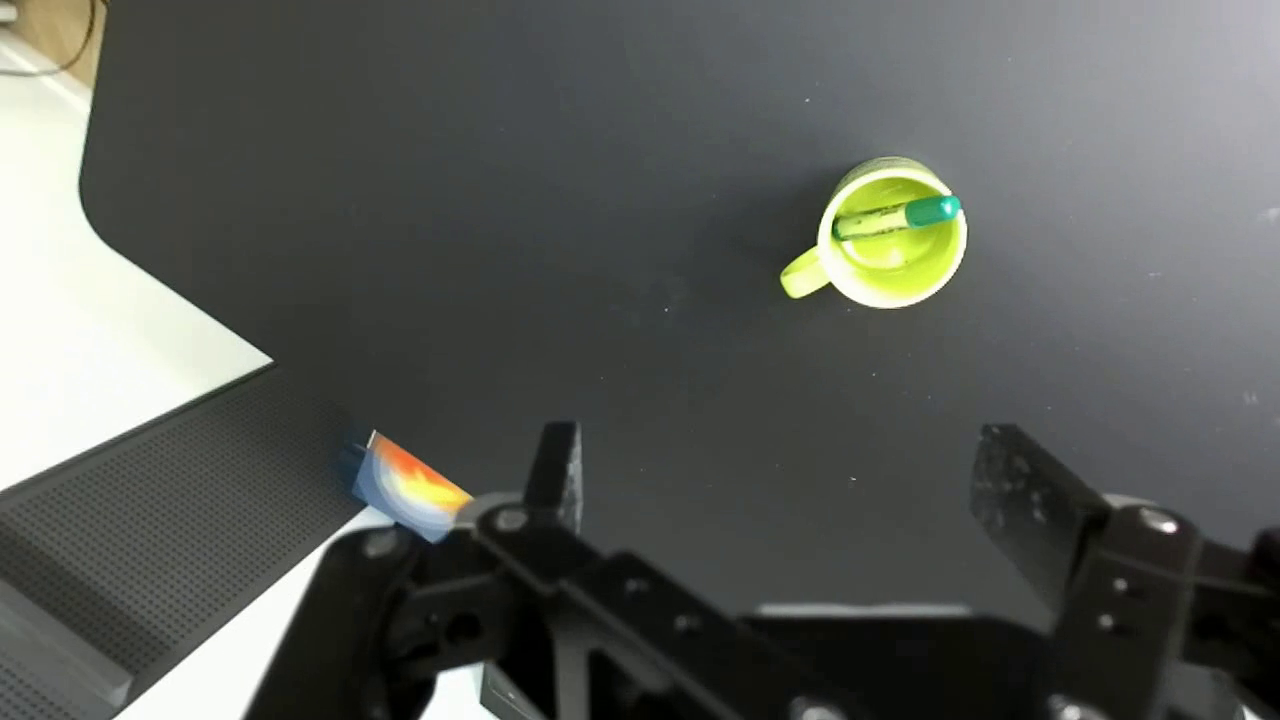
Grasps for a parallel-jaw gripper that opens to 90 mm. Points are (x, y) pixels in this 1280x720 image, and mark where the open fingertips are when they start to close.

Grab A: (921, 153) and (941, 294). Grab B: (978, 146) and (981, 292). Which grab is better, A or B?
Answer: A

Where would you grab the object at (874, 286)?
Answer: [[923, 156], [935, 297]]

